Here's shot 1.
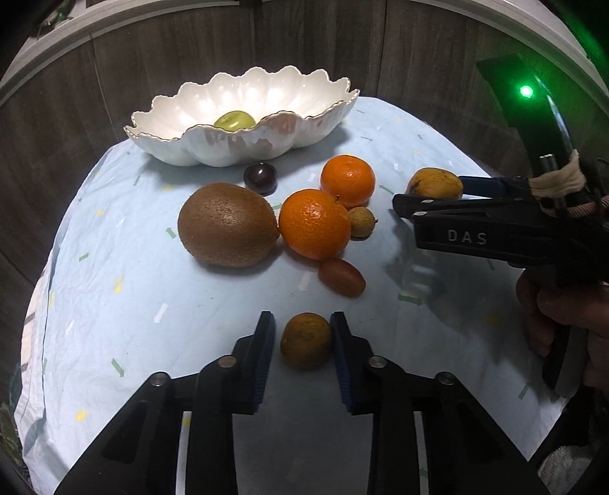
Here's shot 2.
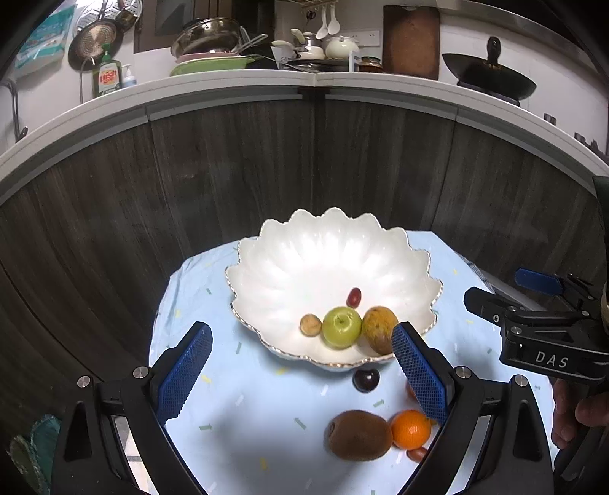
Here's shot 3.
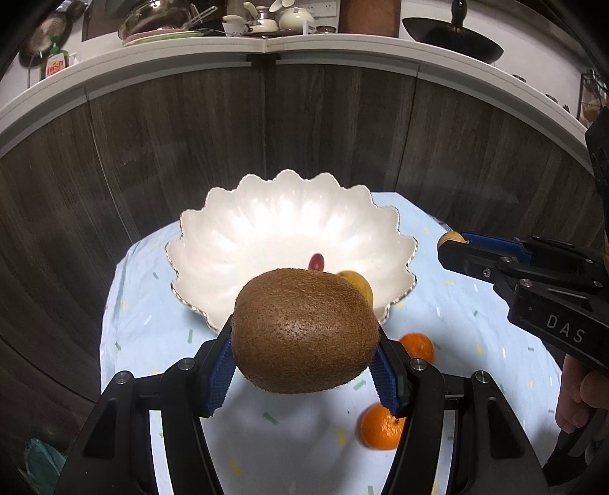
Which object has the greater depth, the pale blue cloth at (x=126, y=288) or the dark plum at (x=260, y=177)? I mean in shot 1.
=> the dark plum
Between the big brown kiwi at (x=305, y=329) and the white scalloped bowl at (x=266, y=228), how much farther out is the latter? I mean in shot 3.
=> 27.1cm
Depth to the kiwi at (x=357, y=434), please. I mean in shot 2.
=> 15.6cm
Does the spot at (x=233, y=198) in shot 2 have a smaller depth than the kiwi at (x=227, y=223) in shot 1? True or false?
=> false
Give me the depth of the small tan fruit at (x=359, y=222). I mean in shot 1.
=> 15.5cm
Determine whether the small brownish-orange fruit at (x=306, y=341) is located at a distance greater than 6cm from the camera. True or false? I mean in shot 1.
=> true
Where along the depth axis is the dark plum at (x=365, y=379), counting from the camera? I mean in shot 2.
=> 22.4cm
